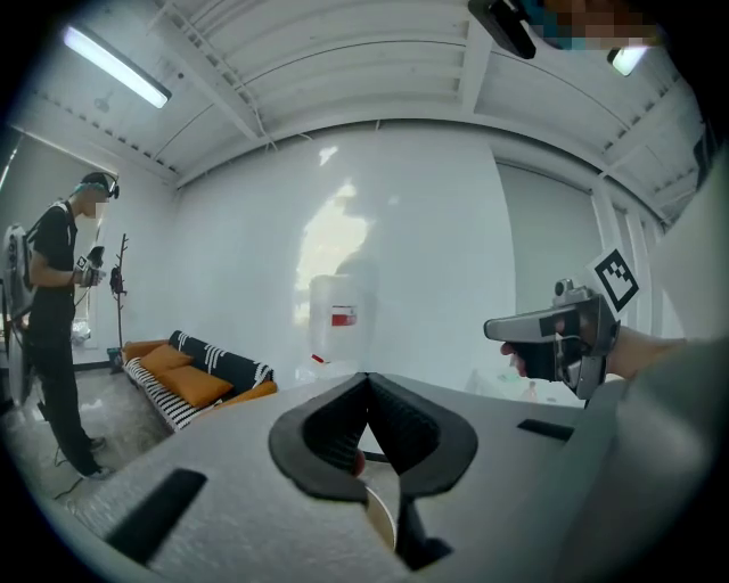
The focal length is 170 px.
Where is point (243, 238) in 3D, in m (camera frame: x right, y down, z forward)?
(-1.138, -0.481, 1.336)

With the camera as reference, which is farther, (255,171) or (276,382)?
(255,171)

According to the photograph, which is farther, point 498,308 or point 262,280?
point 262,280

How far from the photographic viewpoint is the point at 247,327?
4.077ft

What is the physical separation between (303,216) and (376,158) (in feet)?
2.467

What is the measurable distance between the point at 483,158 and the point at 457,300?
121.2cm

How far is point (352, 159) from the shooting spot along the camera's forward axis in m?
1.217

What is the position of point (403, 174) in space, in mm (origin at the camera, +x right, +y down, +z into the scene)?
(270, -876, 1135)

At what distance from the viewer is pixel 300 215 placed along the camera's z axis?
48.96 inches

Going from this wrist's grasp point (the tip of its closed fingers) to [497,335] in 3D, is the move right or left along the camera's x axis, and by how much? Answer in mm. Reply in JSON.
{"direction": "right", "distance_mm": 135}

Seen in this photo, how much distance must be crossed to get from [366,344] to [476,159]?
65.68 inches

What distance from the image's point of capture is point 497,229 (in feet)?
3.274

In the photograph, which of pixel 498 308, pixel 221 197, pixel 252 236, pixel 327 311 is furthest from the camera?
pixel 221 197

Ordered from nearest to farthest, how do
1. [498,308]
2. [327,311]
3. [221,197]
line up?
[327,311] < [498,308] < [221,197]

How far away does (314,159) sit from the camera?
1.283m

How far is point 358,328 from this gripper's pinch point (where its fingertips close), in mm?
953

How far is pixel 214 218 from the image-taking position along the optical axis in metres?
1.458

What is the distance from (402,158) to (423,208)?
493 millimetres

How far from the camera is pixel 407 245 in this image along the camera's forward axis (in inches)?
42.85

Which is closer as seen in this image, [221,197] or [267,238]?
[267,238]

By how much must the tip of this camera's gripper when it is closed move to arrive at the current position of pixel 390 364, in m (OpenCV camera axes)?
(0.134, 0.418, 0.929)

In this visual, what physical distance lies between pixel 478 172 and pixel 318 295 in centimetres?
147.9

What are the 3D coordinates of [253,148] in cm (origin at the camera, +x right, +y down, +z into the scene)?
(-123.7, -154.6, 133.4)

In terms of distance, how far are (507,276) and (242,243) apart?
2.136m

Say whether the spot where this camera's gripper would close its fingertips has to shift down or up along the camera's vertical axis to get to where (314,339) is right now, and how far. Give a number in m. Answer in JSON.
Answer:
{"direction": "down", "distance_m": 0.200}

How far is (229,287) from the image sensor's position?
131.5 centimetres

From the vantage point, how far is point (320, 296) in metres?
0.846
